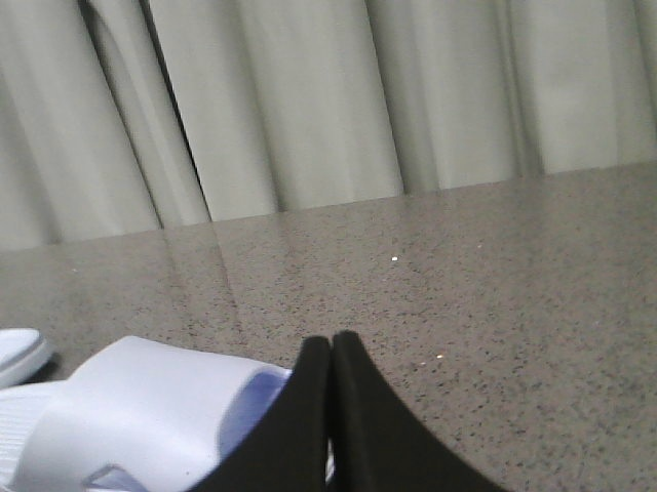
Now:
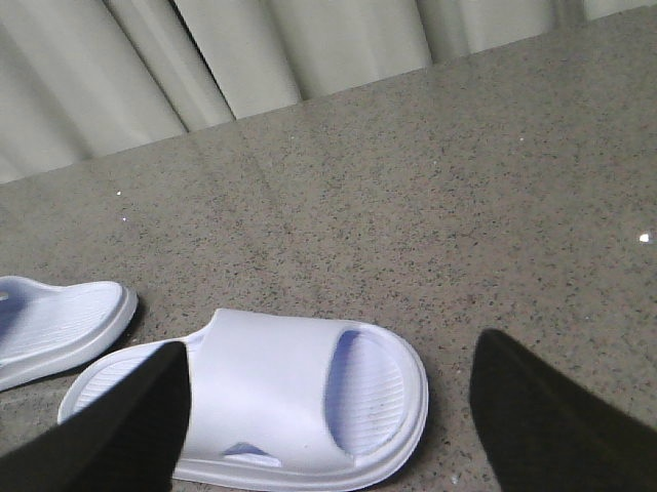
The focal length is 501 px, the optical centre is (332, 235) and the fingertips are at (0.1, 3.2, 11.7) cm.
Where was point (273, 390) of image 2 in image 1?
[165, 409]
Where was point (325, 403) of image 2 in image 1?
[223, 429]
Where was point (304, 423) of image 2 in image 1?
[191, 446]
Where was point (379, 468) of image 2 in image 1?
out of view
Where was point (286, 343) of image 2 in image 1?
[194, 370]
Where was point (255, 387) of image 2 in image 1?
[143, 405]
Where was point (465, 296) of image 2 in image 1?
[407, 364]
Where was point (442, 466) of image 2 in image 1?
out of view
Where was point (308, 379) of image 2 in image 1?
[208, 403]
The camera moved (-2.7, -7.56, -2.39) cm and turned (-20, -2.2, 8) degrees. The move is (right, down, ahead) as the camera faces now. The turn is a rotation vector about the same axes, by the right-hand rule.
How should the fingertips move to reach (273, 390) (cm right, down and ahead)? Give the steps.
In image 1: (165, 409)
Lens distortion: small
Corrected for the turn = (165, 409) rotated by (20, 2.2, -8) degrees = (208, 246)
Disparity in y = 246 - 390 = -144 px
Pixels from centre = 246 - 235 = 11 px
Depth = (focal length · move down - pixels from centre · move ahead) / disparity = (501 · (-7.56) - 11 · (-2.39)) / (-144) = (-3787.56 - (-26.29)) / (-144) = -3761.27 / (-144) = 26.1 cm
Right of the camera = (x - centre x) · depth / focal length = (273 - 332) · 26.1 / 501 = -3.1 cm
Down from the camera = (y - centre y) · depth / focal length = (390 - 235) · 26.1 / 501 = 8.1 cm
Offset = (right, down, depth) - fingertips = (-3.1, 8.1, 26.1) - (0.1, 3.2, 11.7) = (-3.2, 4.9, 14.4) cm
Between the fingers? no
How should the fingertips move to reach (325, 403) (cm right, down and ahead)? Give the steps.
In image 1: (223, 429)
Lens distortion: small
Corrected for the turn = (223, 429) rotated by (20, 2.2, -8) degrees = (264, 256)
Disparity in y = 256 - 403 = -147 px
Pixels from centre = 256 - 235 = 21 px
Depth = (focal length · move down - pixels from centre · move ahead) / disparity = (501 · (-7.56) - 21 · (-2.39)) / (-147) = (-3787.56 - (-50.19)) / (-147) = -3737.37 / (-147) = 25.4 cm
Right of the camera = (x - centre x) · depth / focal length = (325 - 332) · 25.4 / 501 = -0.4 cm
Down from the camera = (y - centre y) · depth / focal length = (403 - 235) · 25.4 / 501 = 8.5 cm
Offset = (right, down, depth) - fingertips = (-0.4, 8.5, 25.4) - (0.1, 3.2, 11.7) = (-0.5, 5.3, 13.7) cm
Between the fingers? no
